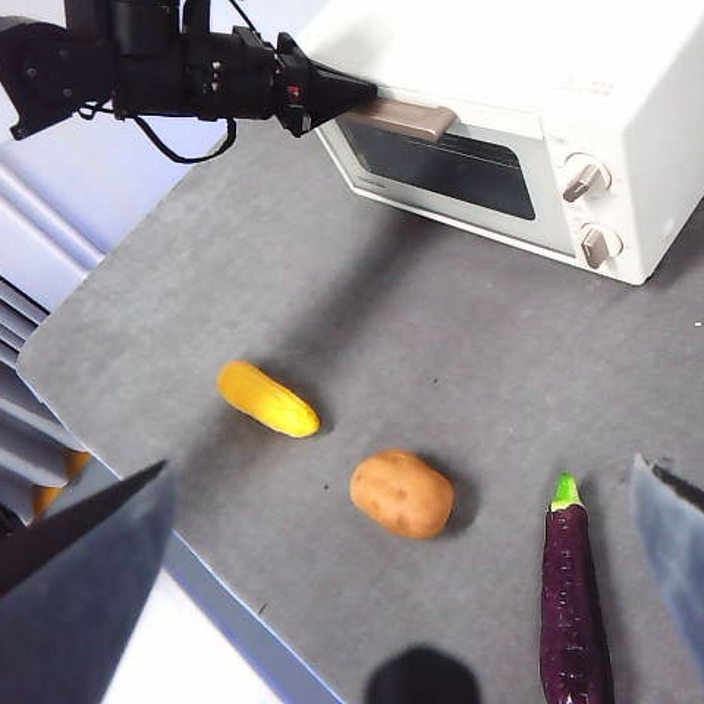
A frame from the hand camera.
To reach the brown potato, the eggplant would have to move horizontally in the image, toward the left.
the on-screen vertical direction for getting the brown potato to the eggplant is down
